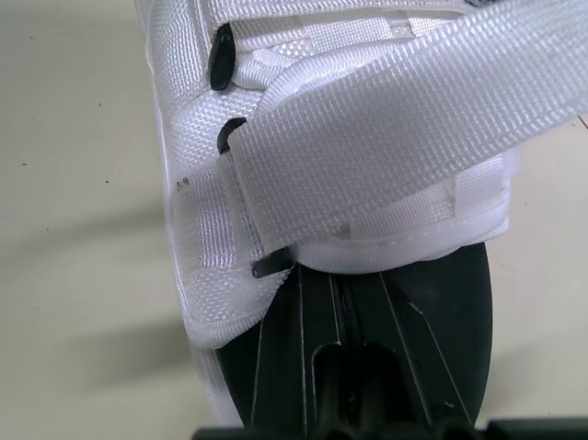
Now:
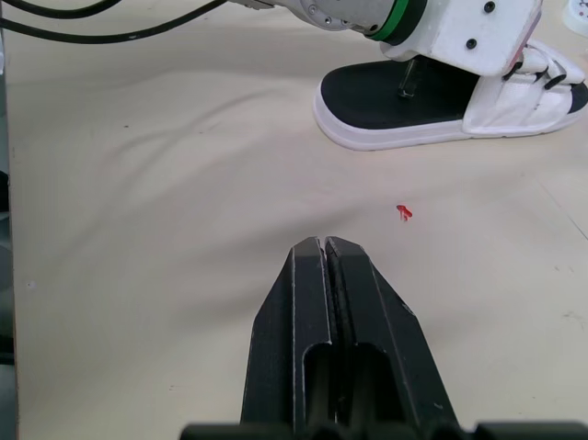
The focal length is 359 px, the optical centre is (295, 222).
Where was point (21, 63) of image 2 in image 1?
out of view
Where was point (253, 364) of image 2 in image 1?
on the gripper
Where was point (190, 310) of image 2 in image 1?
out of view
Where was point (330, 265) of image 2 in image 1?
on the gripper
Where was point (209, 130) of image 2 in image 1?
out of view
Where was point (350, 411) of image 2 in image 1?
on the gripper
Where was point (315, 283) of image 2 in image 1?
on the gripper
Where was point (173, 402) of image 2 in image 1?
out of view
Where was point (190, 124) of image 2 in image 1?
out of view
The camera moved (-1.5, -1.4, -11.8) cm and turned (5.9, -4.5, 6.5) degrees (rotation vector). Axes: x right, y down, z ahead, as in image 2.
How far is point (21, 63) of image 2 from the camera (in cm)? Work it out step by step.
In image 1: out of view, so can't triangulate
Depth ≈ 26.5 cm
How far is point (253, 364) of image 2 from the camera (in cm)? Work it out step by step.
In image 1: it moves with the camera, so can't triangulate
Depth ≈ 6.1 cm
